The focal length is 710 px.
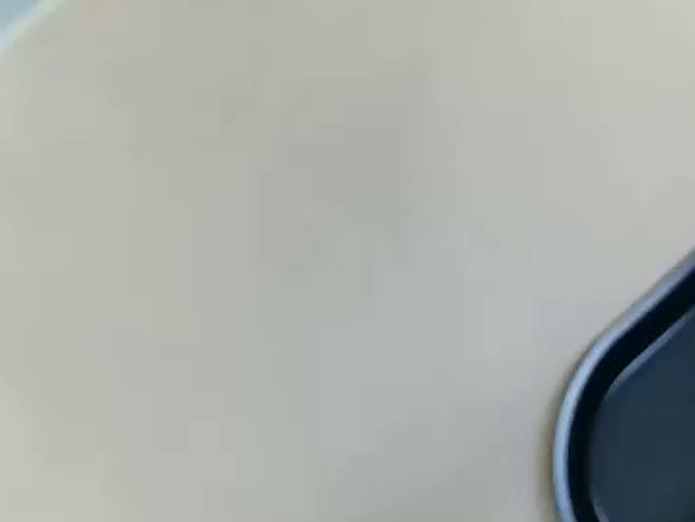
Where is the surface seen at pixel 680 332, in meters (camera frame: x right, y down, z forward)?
(0.117, 0.023, 0.229)

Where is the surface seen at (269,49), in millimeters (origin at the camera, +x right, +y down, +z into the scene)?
(-32, -89, 287)

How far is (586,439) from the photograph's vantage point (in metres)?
0.221

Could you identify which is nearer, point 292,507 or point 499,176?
point 292,507

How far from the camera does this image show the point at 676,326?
0.230 metres

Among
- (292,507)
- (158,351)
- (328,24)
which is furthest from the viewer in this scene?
(328,24)

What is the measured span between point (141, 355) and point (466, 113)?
0.503 ft

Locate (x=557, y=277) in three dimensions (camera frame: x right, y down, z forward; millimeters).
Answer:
(74, 5, 242)

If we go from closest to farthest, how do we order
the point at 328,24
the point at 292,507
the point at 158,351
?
the point at 292,507, the point at 158,351, the point at 328,24

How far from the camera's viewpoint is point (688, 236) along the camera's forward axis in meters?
0.239

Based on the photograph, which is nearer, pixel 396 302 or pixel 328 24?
pixel 396 302

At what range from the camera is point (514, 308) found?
0.791 ft

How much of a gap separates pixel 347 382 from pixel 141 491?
0.086 m

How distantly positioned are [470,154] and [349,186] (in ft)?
0.152

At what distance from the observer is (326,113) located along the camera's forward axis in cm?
27.4

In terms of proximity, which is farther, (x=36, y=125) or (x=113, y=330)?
(x=36, y=125)

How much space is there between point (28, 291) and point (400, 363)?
155mm

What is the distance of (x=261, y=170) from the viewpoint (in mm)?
271

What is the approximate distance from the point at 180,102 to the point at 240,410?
5.13 inches

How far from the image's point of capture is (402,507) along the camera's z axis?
0.746 feet

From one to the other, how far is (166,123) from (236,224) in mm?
57

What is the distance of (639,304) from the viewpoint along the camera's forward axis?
0.232m

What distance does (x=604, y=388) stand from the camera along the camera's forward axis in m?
0.226
